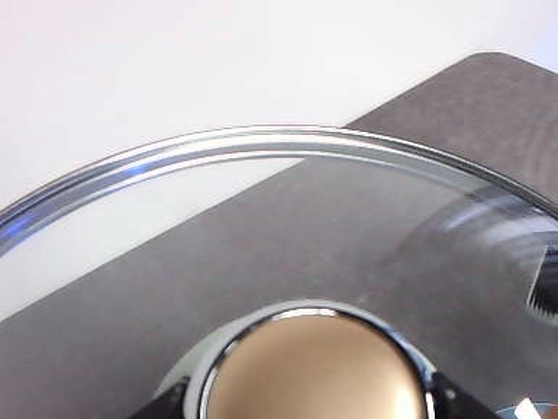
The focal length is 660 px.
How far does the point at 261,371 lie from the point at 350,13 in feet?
2.985

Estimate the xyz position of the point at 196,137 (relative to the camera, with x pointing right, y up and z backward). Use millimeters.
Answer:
(-24, 21, -200)

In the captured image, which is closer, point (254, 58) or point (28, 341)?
point (28, 341)

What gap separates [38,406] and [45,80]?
335 millimetres

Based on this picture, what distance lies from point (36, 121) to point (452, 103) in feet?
2.121

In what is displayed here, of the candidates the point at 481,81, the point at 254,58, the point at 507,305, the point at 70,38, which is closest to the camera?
the point at 507,305

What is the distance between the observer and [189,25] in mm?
796

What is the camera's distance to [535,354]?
220mm

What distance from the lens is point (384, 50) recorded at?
3.402 ft

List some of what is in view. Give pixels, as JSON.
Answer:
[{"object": "clear glass lid", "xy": [99, 292]}]

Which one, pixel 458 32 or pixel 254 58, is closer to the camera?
pixel 254 58

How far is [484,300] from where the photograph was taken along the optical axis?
22.8cm

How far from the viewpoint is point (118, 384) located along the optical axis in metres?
0.605

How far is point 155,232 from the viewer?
822 mm

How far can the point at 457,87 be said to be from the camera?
111.4cm

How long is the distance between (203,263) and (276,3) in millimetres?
361

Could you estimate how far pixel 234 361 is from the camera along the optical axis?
10.5cm

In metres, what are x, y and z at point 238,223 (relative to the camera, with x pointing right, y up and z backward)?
(-0.044, -0.016, -0.726)
